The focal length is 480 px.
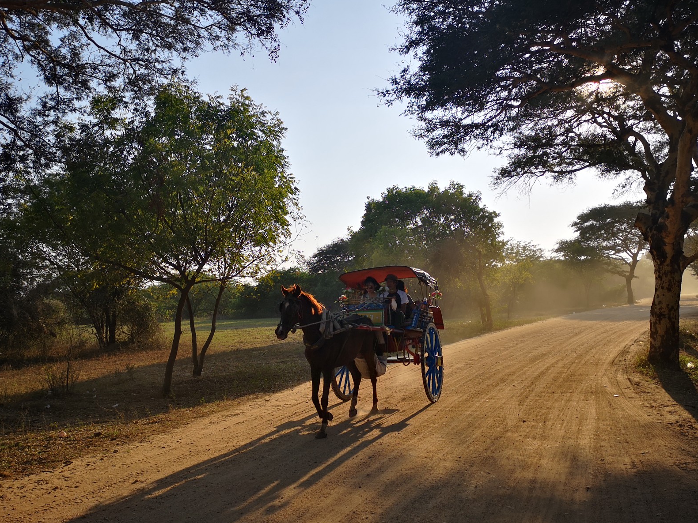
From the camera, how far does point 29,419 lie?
9.30m

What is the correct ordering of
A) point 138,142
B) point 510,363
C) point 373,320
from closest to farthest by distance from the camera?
point 373,320
point 138,142
point 510,363

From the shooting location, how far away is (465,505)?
4555 millimetres

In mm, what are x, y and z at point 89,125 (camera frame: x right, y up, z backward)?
(-5276, 2781, -10007)

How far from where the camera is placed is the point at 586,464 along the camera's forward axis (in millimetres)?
5492

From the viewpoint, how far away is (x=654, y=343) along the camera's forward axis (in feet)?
37.6

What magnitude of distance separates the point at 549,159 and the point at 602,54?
457cm

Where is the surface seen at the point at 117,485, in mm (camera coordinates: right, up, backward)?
(-2639, -2566, -5577)

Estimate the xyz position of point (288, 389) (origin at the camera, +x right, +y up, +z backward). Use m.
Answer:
(-1.45, -3.09, -11.69)

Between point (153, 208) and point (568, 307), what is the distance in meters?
58.1

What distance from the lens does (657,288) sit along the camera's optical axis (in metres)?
11.3

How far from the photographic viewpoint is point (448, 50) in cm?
941

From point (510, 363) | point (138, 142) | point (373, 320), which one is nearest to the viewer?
point (373, 320)

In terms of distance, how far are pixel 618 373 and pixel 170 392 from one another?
420 inches

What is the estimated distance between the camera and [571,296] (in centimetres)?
6679

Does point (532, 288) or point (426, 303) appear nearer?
point (426, 303)

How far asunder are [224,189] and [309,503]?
8.17m

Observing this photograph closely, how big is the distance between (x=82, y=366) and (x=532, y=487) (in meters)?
17.0

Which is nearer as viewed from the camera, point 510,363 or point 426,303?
point 426,303

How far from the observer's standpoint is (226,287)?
13.9 metres

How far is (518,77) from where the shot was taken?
1015cm

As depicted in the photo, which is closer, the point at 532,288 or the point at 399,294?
the point at 399,294

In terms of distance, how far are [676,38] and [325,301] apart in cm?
4284
